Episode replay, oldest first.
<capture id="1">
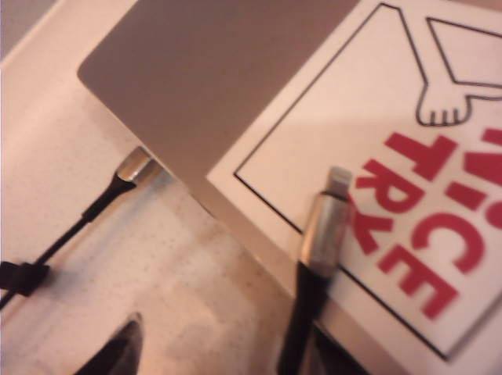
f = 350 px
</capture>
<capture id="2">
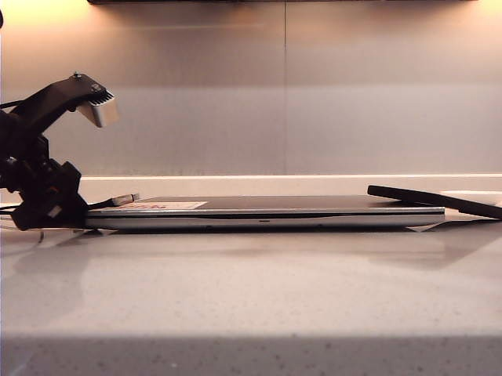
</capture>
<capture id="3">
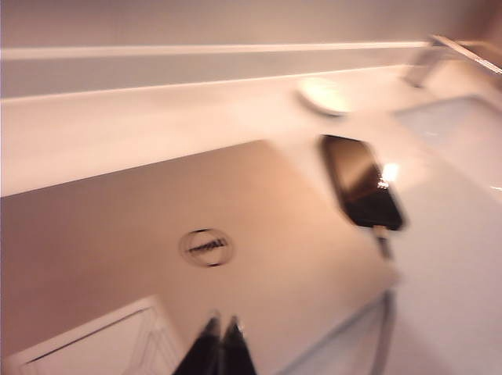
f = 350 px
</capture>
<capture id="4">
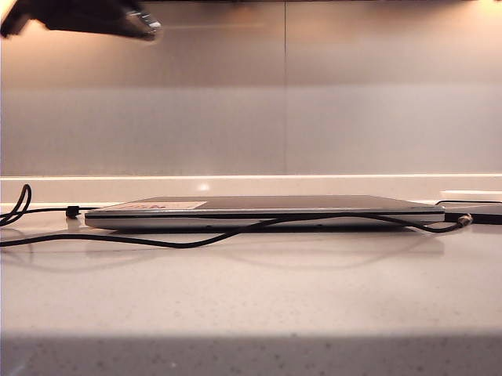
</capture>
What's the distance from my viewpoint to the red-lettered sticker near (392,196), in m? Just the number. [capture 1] 0.097
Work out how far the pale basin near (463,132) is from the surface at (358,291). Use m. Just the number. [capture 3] 0.540
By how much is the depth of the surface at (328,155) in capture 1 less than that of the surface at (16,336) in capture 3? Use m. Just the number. 0.113
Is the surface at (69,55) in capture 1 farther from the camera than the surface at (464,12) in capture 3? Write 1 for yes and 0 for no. 0
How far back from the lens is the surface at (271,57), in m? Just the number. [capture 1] 0.141
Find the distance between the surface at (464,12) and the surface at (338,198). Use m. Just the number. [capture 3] 0.833
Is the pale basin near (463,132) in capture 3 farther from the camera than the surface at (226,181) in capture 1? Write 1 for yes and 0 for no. 1
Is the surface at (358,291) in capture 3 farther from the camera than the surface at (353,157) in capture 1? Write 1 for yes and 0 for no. 1
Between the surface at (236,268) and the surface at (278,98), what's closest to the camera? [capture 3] surface at (236,268)
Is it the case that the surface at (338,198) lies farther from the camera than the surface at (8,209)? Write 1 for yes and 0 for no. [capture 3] 1
